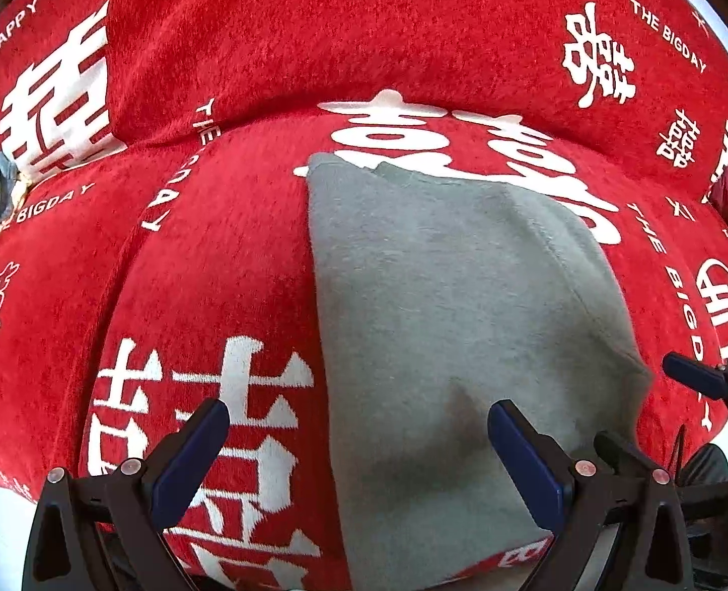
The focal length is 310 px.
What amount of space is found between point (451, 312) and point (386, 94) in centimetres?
34.6

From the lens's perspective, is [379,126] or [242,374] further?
[379,126]

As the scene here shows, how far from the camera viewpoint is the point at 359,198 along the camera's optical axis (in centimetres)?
19.8

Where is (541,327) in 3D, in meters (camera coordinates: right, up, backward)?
(0.100, -0.017, -0.153)

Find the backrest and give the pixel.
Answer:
(354,38)

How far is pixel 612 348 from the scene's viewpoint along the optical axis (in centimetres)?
14.4

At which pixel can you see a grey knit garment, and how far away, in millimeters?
[454,310], 153 millimeters

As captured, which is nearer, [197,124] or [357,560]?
[357,560]

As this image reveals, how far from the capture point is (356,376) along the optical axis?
130mm

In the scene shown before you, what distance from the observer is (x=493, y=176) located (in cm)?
29.4

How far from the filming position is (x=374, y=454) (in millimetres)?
114

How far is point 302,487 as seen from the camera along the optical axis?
0.15m

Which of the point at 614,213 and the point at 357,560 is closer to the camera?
the point at 357,560

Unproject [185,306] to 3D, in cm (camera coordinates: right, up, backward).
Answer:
(-13.2, -0.7, -20.3)

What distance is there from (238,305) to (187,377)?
62 millimetres

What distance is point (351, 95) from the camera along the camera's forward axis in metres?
0.36

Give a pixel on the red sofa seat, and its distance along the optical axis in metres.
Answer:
(213, 280), 0.214 metres

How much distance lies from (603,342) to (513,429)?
116 millimetres

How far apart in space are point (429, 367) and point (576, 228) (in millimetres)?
191

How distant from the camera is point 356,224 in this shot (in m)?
0.18
